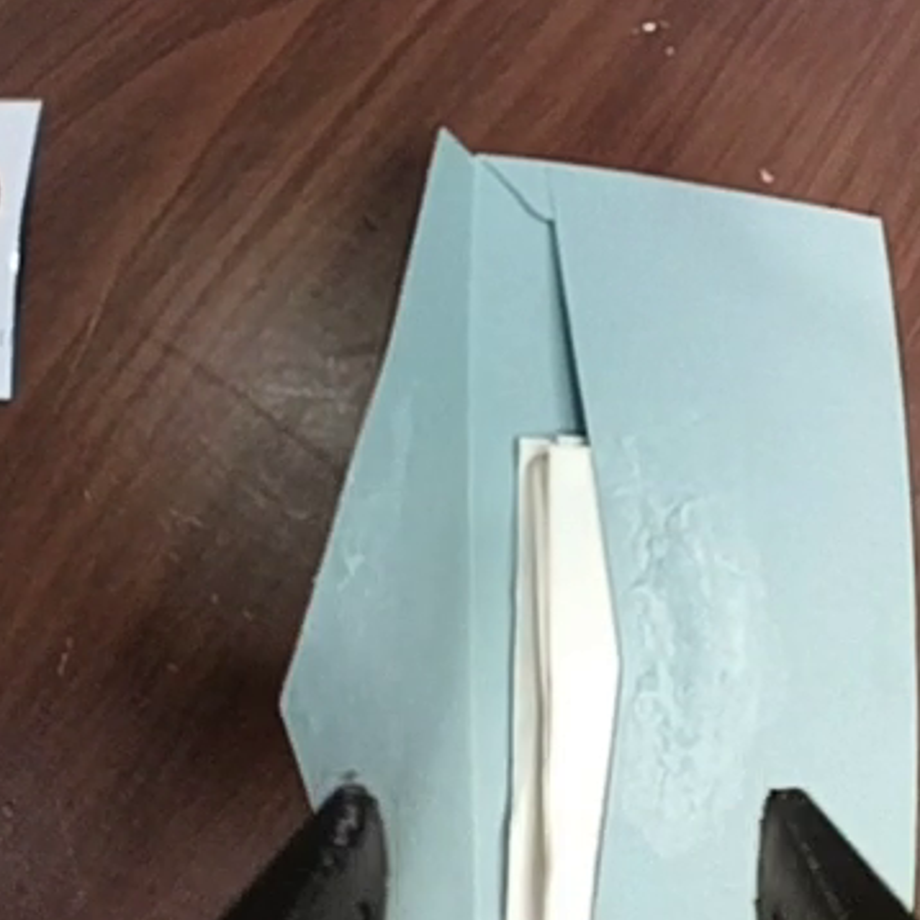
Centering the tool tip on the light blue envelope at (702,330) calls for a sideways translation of 3.0 centimeters to the right.
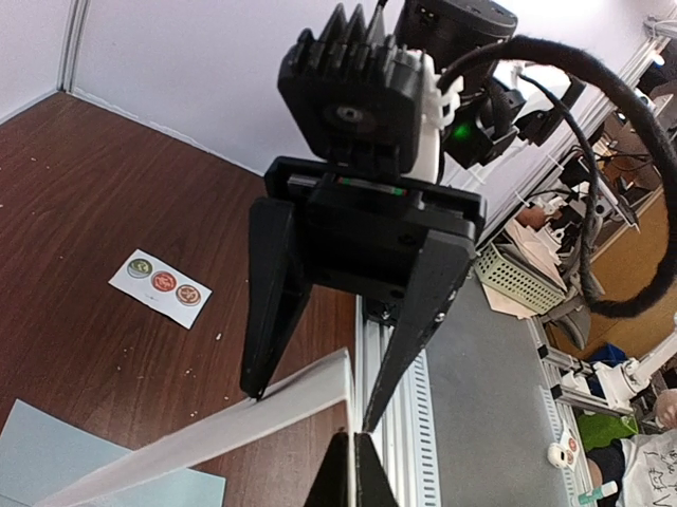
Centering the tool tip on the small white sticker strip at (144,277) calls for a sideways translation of 25.0 centimeters to the left.
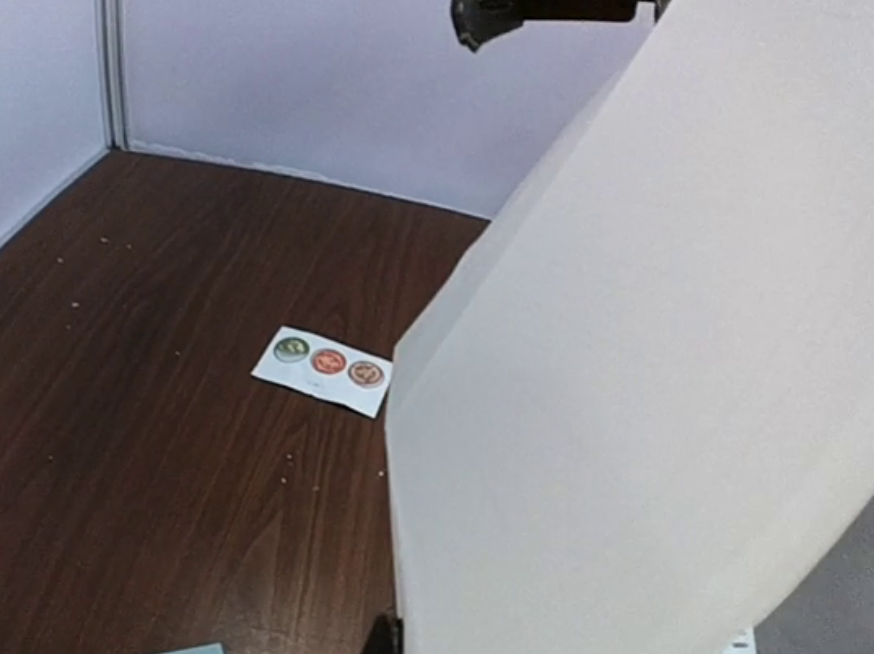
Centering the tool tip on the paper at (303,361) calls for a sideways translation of 9.0 centimeters to the left.
